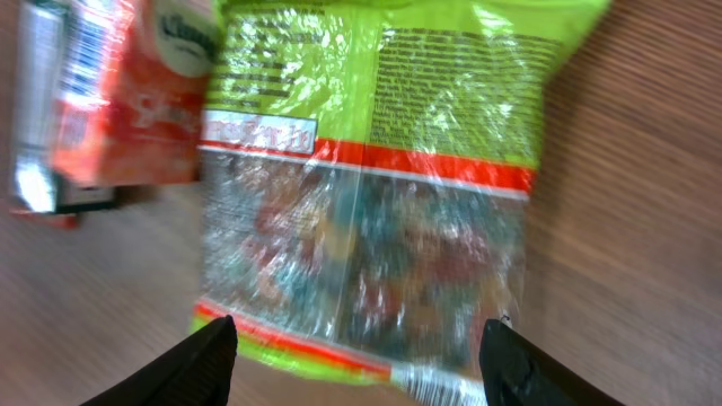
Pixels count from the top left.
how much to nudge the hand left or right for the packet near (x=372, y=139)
Right by 0.5 cm

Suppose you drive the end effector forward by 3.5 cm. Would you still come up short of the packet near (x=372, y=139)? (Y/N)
Y

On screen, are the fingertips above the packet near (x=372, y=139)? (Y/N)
N

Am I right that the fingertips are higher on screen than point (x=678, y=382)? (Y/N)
Y

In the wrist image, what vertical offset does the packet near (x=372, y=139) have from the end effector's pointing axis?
Up by 3.8 cm

